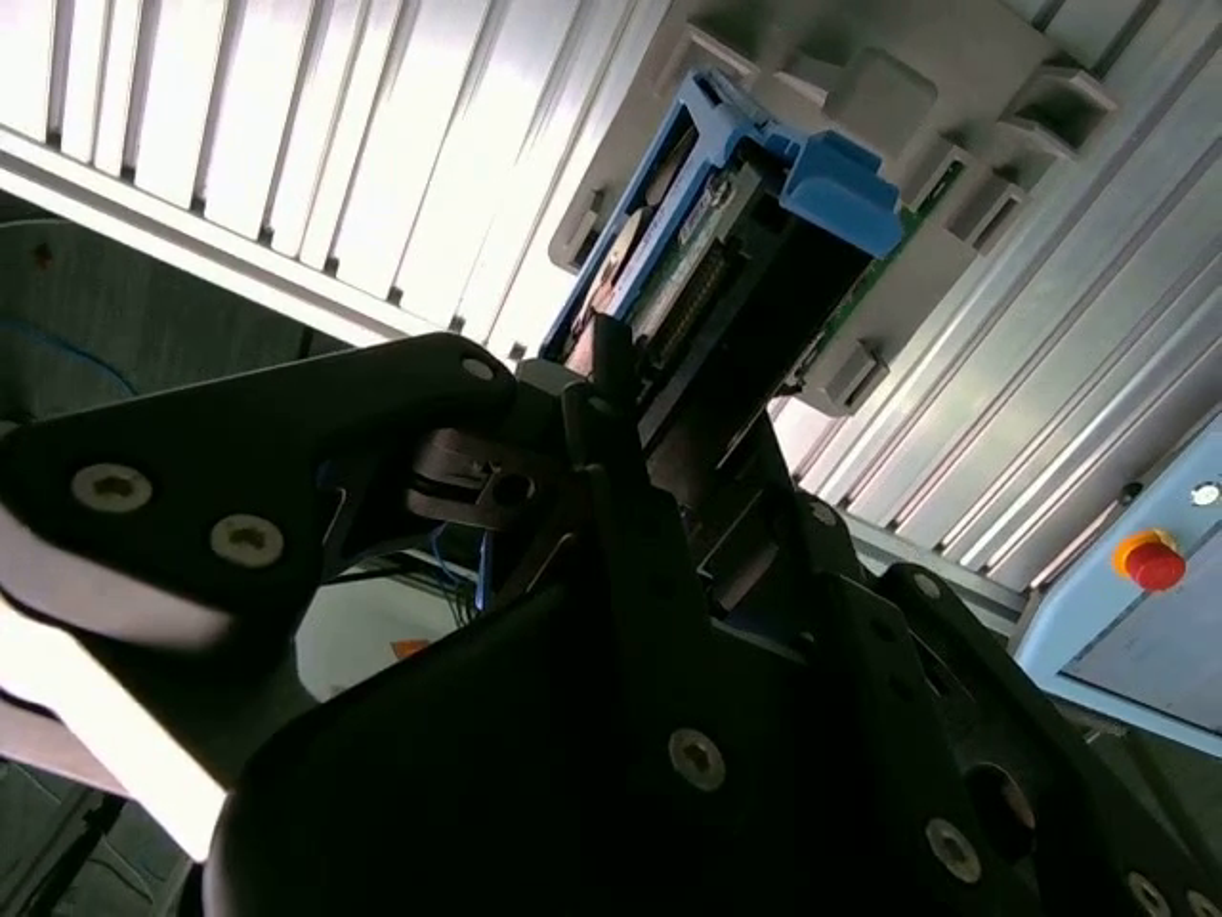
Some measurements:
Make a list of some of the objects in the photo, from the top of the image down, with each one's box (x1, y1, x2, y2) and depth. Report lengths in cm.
blue control box: [1016, 416, 1222, 757]; 50.5 cm
red emergency stop button: [1125, 541, 1186, 592]; 44.5 cm

